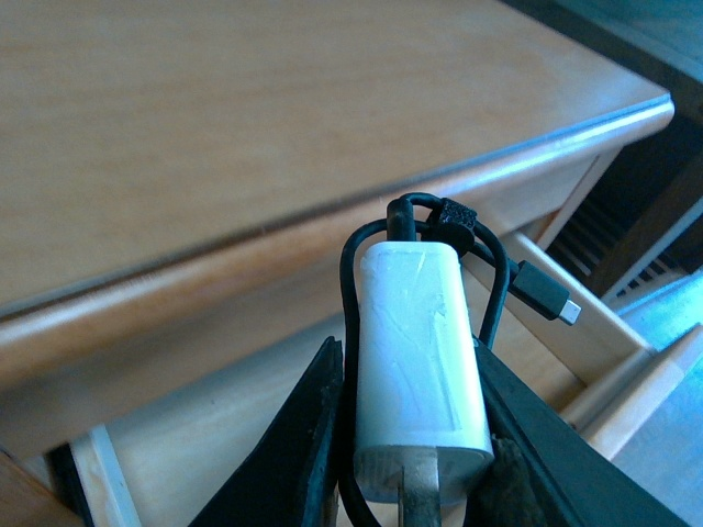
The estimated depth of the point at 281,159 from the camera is 18.3cm.
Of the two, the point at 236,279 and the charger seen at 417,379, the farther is the point at 236,279.
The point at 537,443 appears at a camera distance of 6.4cm.
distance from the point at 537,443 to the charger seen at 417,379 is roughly 2.0cm
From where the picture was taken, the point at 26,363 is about 12.4cm away.
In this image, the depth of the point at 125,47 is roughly 23.3cm.
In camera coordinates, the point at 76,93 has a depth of 19.8cm.
